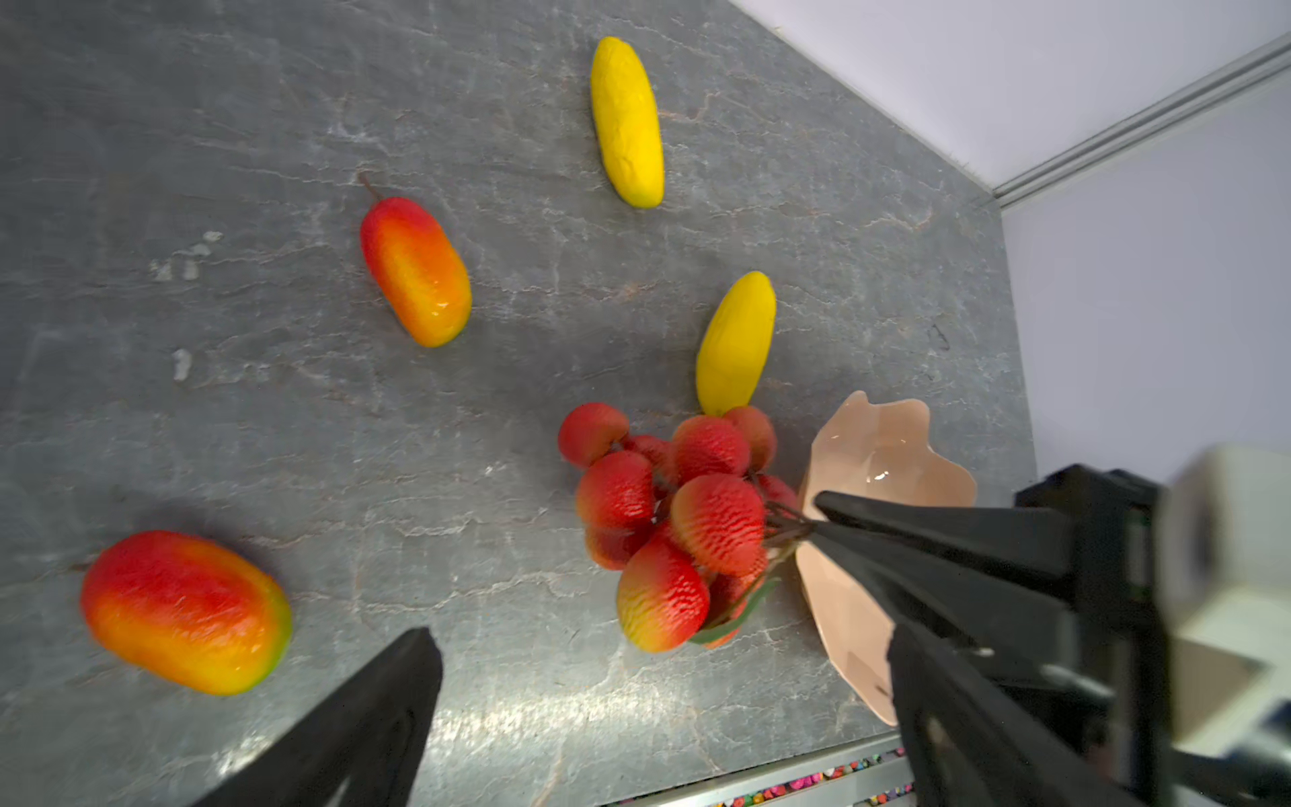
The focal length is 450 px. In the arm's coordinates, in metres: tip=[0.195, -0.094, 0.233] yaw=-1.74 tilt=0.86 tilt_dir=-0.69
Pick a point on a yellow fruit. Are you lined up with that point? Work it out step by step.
Yellow fruit: pixel (625, 110)
Going straight down, the gripper lands at: (464, 567)
Offset right in the picture ≈ 0.079 m
Offset up in the picture ≈ 0.315 m
Picture right, in the arm's axes = (cos(yaw), sin(yaw)) = (cos(-1.74), sin(-1.74)) = (-0.168, -0.986)
Picture up, in the arm's axes = (-sin(yaw), cos(yaw)) = (0.986, -0.168)
Move = offset right · picture right + offset up · picture up = 0.079 · (-0.168, -0.986) + 0.315 · (0.986, -0.168) = (0.297, -0.131) m
Target = tip + move = (0.195, -0.094) + (0.297, -0.131) = (0.492, -0.225) m
Distance to move = √(0.297² + (-0.131)²) = 0.325 m
Lined up (within 0.02 m)? 0.325 ≥ 0.02, so no
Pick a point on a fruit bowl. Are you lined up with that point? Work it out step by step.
Fruit bowl: pixel (876, 458)
Going straight down, the gripper lands at: (464, 567)
Offset right in the picture ≈ 0.377 m
Offset up in the picture ≈ 0.083 m
Picture right, in the arm's axes = (cos(yaw), sin(yaw)) = (cos(-1.74), sin(-1.74)) = (-0.168, -0.986)
Picture up, in the arm's axes = (-sin(yaw), cos(yaw)) = (0.986, -0.168)
Move = offset right · picture right + offset up · picture up = 0.377 · (-0.168, -0.986) + 0.083 · (0.986, -0.168) = (0.019, -0.386) m
Target = tip + move = (0.195, -0.094) + (0.019, -0.386) = (0.214, -0.480) m
Distance to move = √(0.019² + (-0.386)²) = 0.386 m
Lined up (within 0.02 m)? 0.386 ≥ 0.02, so no
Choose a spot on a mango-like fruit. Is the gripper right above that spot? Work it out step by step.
Mango-like fruit: pixel (181, 606)
Going straight down, the gripper lands at: (464, 567)
Offset right in the picture ≈ -0.118 m
Offset up in the picture ≈ -0.007 m
Picture right, in the arm's axes = (cos(yaw), sin(yaw)) = (cos(-1.74), sin(-1.74)) = (-0.168, -0.986)
Picture up, in the arm's axes = (-sin(yaw), cos(yaw)) = (0.986, -0.168)
Move = offset right · picture right + offset up · picture up = -0.118 · (-0.168, -0.986) + (-0.007) · (0.986, -0.168) = (0.013, 0.118) m
Target = tip + move = (0.195, -0.094) + (0.013, 0.118) = (0.208, 0.024) m
Distance to move = √(0.013² + 0.118²) = 0.119 m
Lined up (within 0.02 m)? 0.119 ≥ 0.02, so no
